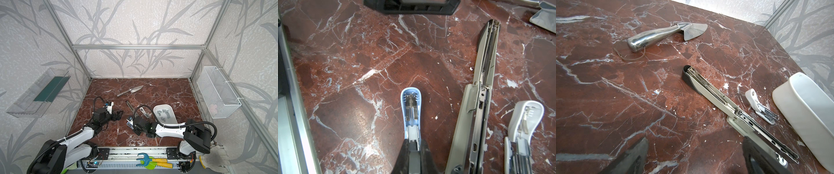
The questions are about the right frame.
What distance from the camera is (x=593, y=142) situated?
0.127 metres

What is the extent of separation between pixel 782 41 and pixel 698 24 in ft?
2.115

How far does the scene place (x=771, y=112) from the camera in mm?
250

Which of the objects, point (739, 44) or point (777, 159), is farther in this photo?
point (739, 44)

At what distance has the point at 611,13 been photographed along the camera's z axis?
242mm

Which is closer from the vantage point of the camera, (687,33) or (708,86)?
(708,86)

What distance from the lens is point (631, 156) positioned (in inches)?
2.85

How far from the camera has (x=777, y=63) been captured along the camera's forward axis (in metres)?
0.450

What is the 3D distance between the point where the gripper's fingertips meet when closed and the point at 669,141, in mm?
81

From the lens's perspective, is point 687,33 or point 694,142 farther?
point 687,33

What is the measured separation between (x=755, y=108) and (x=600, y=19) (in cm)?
41.2

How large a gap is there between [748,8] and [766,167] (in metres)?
0.727

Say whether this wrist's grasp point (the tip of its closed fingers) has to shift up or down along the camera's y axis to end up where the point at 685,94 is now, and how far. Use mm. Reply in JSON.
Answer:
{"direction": "up", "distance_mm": 34}

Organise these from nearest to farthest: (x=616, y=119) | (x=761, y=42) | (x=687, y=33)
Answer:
(x=616, y=119) < (x=687, y=33) < (x=761, y=42)

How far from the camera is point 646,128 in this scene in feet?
0.505

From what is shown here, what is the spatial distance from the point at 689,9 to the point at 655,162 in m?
0.468

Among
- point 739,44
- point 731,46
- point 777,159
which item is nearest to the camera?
point 777,159

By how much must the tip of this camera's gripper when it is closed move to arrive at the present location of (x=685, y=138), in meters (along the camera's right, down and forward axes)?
(-0.014, 0.033, 0.073)

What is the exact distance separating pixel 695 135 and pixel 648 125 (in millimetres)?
80

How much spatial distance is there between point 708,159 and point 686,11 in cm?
44.1

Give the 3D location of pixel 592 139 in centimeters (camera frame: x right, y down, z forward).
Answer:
(-13.5, 6.5, 12.8)

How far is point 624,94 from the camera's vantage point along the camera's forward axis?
16.6 cm

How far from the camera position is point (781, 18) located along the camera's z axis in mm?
634

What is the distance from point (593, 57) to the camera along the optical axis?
177 mm

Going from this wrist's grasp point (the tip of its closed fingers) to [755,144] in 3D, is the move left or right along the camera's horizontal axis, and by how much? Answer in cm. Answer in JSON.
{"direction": "right", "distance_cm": 5.0}

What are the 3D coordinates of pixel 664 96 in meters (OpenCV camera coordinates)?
(-0.059, 0.017, 0.189)

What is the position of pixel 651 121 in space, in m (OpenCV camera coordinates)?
(-0.072, 0.054, 0.161)
